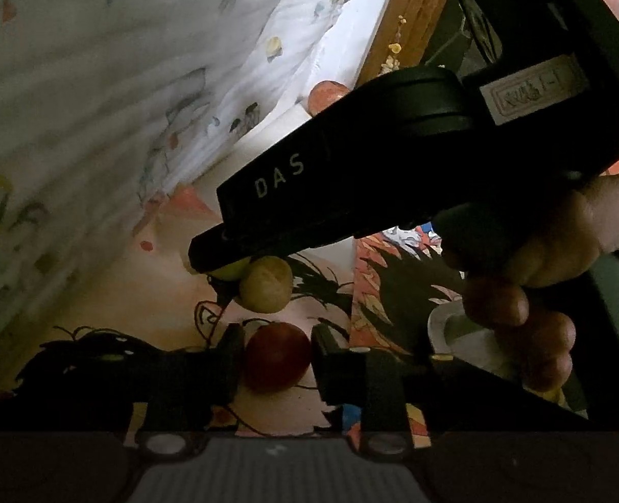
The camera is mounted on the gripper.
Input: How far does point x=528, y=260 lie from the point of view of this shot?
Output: 10.0 cm
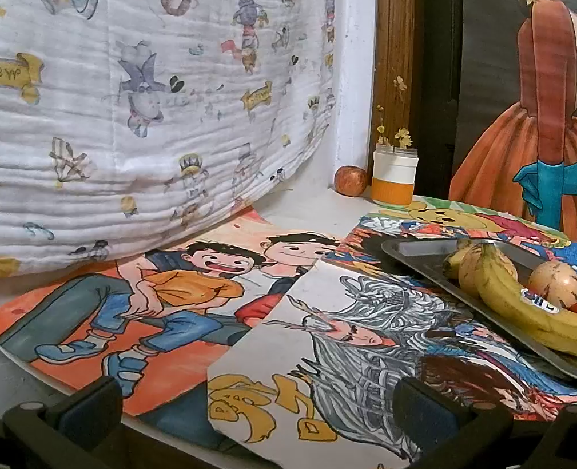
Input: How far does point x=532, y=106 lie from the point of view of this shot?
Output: 87.4 cm
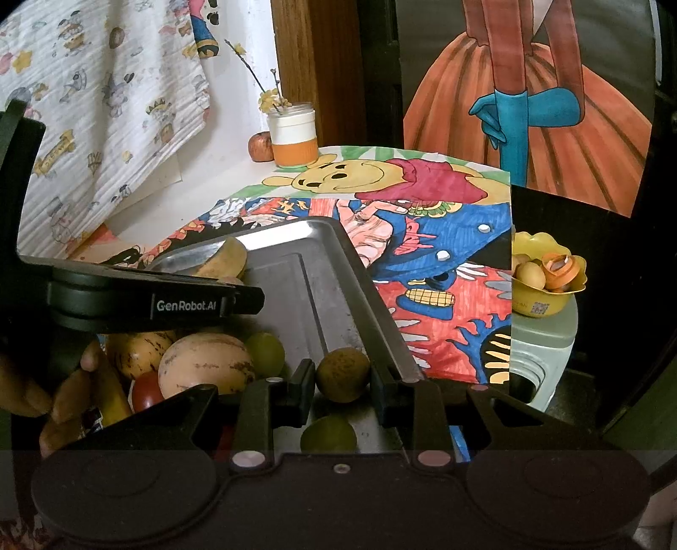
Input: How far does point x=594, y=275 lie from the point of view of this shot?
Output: 62.8 cm
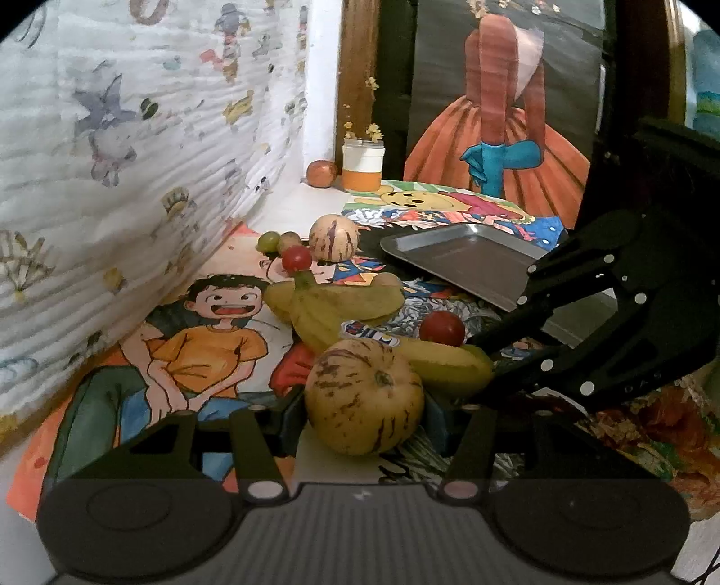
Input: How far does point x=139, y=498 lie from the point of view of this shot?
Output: 4.6 cm
